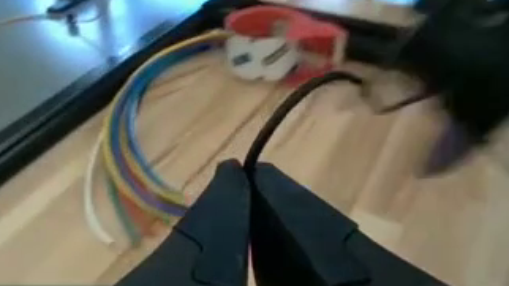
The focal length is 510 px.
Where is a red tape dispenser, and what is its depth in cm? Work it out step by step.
Pixel: (285, 46)
Opposite edges: (226, 45), (345, 45)
Span in the image = 345 - 226 = 119 px
True span ≈ 12.7 cm
Depth = focal length * true span / span in the image = 510 * 12.7 / 119 = 54.4 cm
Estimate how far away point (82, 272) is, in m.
0.373
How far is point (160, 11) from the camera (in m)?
2.928
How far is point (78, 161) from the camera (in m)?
0.481
